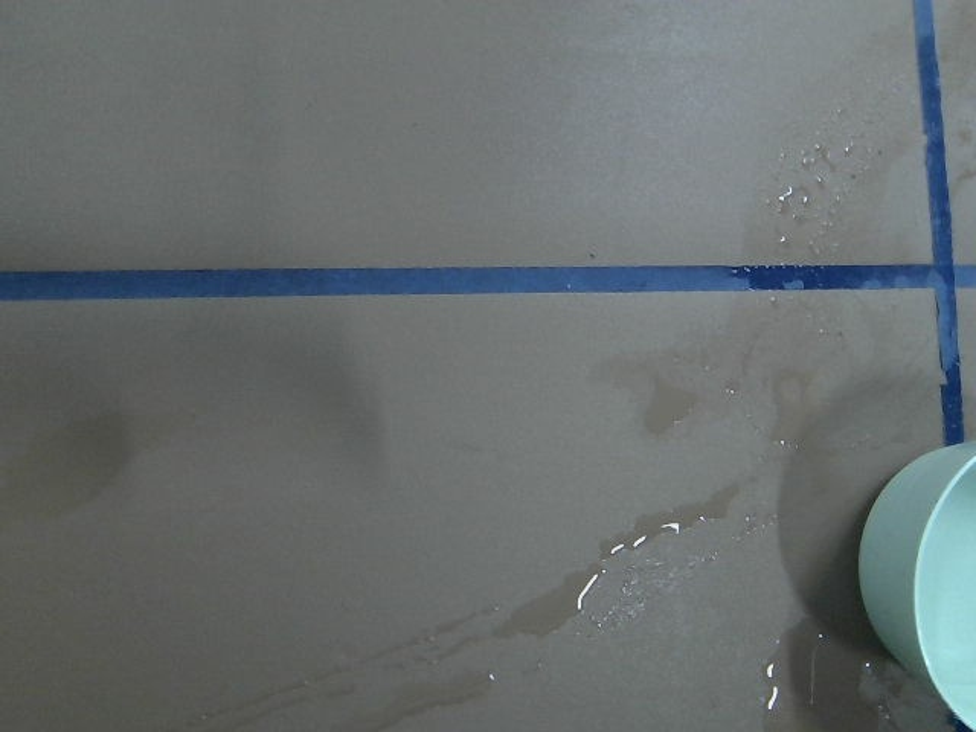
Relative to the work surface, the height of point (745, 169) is 0.0 cm.
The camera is 26.0 cm above the work surface.
